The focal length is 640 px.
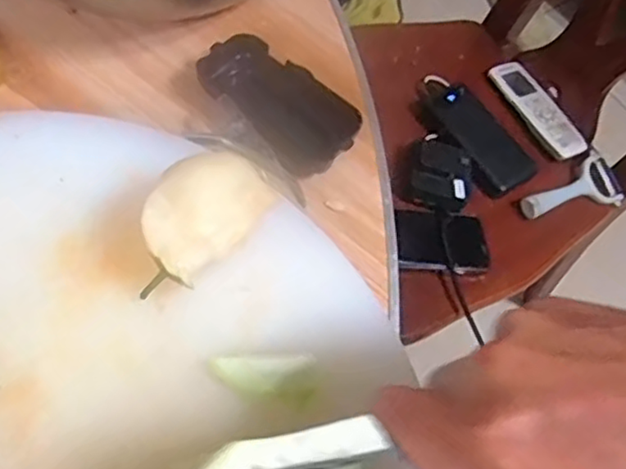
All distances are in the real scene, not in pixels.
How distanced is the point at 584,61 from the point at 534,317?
722mm

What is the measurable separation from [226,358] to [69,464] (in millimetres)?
85

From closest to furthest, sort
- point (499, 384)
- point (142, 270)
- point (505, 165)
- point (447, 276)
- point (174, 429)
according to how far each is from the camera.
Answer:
1. point (499, 384)
2. point (174, 429)
3. point (142, 270)
4. point (447, 276)
5. point (505, 165)

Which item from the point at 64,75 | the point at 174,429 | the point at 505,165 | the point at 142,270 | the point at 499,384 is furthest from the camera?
the point at 505,165

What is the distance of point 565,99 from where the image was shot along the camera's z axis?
2.861 ft

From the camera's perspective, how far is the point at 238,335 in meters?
0.326

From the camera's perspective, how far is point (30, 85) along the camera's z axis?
41.3 centimetres

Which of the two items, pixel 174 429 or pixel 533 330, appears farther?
pixel 174 429

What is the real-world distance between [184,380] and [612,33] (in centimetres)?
74.0

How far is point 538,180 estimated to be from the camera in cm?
81.5

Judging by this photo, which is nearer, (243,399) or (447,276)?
(243,399)

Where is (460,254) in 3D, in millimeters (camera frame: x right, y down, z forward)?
(165, 22, 750)

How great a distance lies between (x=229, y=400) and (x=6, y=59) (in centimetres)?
28.1

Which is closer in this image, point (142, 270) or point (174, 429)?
point (174, 429)

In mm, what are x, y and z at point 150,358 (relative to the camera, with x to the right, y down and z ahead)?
(-81, 62, 319)

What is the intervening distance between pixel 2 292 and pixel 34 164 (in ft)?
0.241

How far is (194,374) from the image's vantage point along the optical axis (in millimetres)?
317

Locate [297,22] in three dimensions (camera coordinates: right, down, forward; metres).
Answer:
(-0.012, -0.157, 0.470)

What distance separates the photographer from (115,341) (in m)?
0.321

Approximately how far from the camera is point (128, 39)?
1.444 ft

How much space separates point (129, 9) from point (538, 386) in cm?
37.4

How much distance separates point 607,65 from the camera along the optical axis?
0.846 meters

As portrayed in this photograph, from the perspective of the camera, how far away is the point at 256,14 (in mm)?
465
